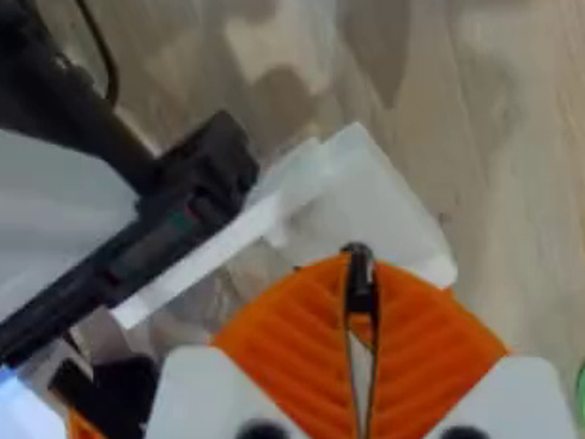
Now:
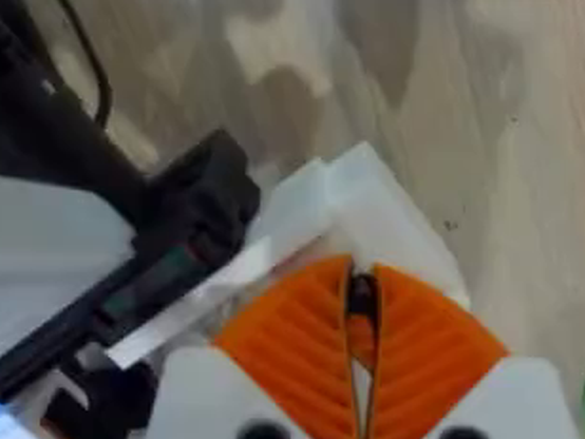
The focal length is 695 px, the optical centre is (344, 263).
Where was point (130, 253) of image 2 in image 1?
[134, 216]
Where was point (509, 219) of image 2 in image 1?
[501, 211]
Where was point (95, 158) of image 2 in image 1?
[103, 132]
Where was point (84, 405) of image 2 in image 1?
[88, 375]
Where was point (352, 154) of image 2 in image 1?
[346, 132]
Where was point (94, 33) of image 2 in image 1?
[101, 33]
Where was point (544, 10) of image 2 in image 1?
[530, 9]
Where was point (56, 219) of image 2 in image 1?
[69, 176]
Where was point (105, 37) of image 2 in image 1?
[111, 37]
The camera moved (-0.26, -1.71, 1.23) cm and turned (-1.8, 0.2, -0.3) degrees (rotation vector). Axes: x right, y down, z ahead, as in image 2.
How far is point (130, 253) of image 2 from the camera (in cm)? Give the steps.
Same point in image 1: (134, 216)
Lens distortion: small
With the camera's turn undone = (134, 216) rotated by (1.8, -0.2, 0.3) degrees = (131, 193)
Disparity in y = 193 - 253 = -60 px
Pixels from centre = 193 - 263 = -70 px
Depth = (focal length · move down - pixels from centre · move ahead) / disparity = (695 · (-1.71) - (-70) · 1.23) / (-60) = (-1188.45 - (-86.1)) / (-60) = -1102.35 / (-60) = 18.4 cm
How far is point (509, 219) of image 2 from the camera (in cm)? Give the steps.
Same point in image 1: (501, 211)
Lens distortion: small
With the camera's turn undone = (501, 211) rotated by (1.8, -0.2, 0.3) degrees = (499, 190)
Disparity in y = 190 - 219 = -29 px
Pixels from centre = 190 - 263 = -73 px
Depth = (focal length · move down - pixels from centre · move ahead) / disparity = (695 · (-1.71) - (-73) · 1.23) / (-29) = (-1188.45 - (-89.79)) / (-29) = -1098.66 / (-29) = 37.9 cm
